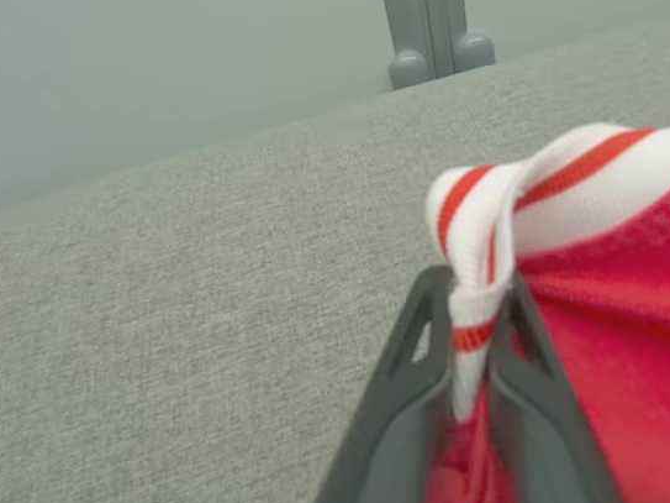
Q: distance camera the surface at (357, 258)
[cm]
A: 21.3 cm
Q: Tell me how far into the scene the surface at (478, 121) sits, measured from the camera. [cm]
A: 26.0 cm
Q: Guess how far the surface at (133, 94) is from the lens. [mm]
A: 570 mm
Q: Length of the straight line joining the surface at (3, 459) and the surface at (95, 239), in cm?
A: 9.7 cm
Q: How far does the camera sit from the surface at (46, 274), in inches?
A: 10.0 in
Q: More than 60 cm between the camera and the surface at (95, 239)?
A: no
